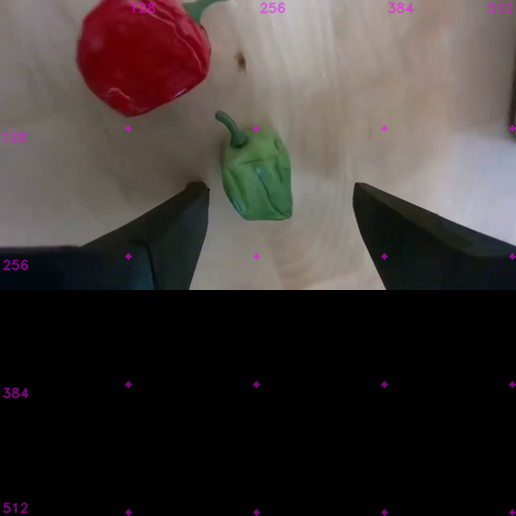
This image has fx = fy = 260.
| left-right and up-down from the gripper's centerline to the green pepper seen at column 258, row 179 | left 11 millimetres, up 16 millimetres |
